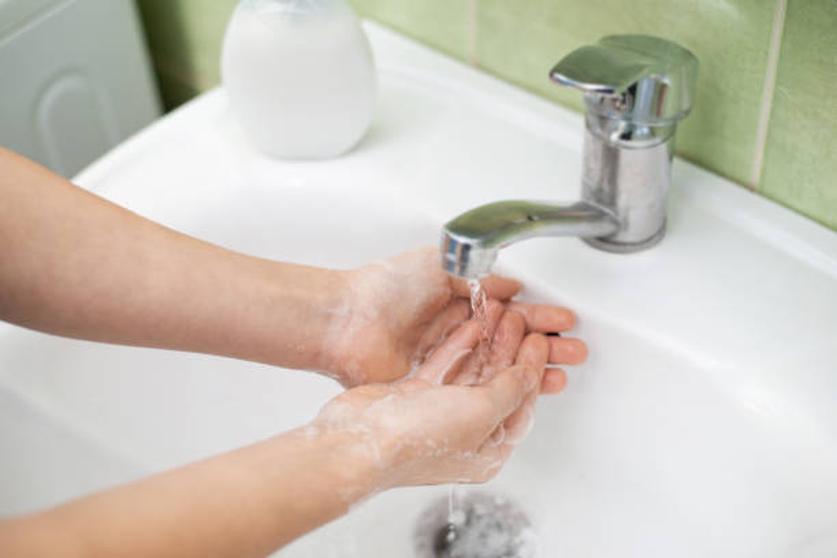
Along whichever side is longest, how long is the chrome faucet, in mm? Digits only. 187
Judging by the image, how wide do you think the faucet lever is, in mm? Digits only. 51
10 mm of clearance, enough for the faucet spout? nope
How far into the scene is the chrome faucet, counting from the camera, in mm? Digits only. 898
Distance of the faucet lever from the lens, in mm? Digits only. 835
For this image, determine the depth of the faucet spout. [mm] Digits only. 859
